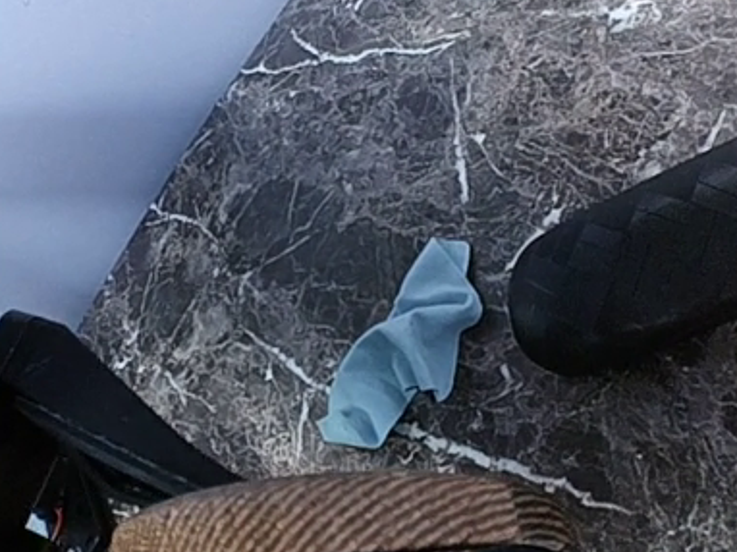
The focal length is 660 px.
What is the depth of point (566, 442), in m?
0.251
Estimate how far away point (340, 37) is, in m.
0.522
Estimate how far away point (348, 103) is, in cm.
47.1
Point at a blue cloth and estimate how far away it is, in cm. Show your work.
Pixel: (404, 358)
Endpoints: (346, 445), (468, 278)
Apparent span = sqrt((468 - 346)**2 + (445 - 278)**2) = 207 px
Actual span ~ 10.0 cm
Distance = focal length * actual span / apparent span = 660 * 10.0 / 207 = 31.9 cm
